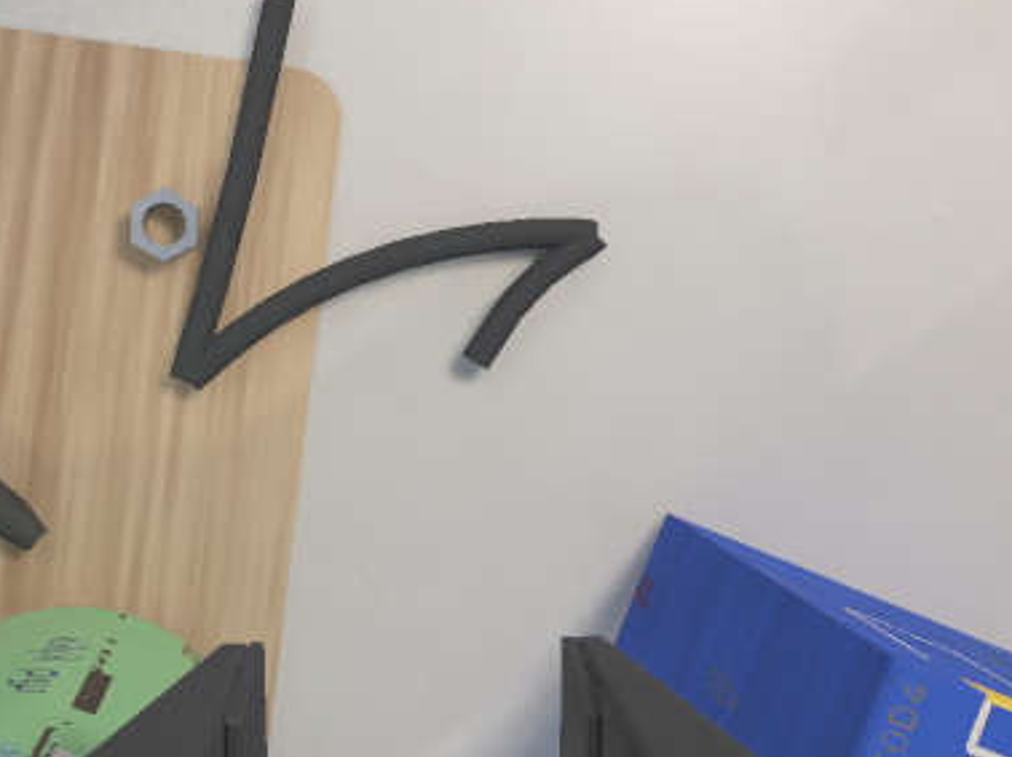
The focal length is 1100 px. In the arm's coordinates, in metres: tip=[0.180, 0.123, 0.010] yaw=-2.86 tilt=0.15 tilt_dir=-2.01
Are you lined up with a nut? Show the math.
Nut: pixel (148, 242)
Where the gripper would land: (362, 512)
Error right in the picture: about -0.042 m
Error up in the picture: about 0.057 m
Picture right, in the arm's axes = (cos(yaw), sin(yaw)) = (cos(-2.86), sin(-2.86)) = (-0.961, -0.278)
Picture up, in the arm's axes = (-sin(yaw), cos(yaw)) = (0.278, -0.961)
Move = error right * picture right + error up * picture up = -0.042 * (-0.961, -0.278) + 0.057 * (0.278, -0.961) = (0.056, -0.043) m
Goal = tip + move = (0.180, 0.123) + (0.056, -0.043) = (0.236, 0.080) m
Length of the move = sqrt(0.056^2 + (-0.043)^2) = 0.071 m
Lined up (within 0.02 m)? 0.071 >= 0.02, so no
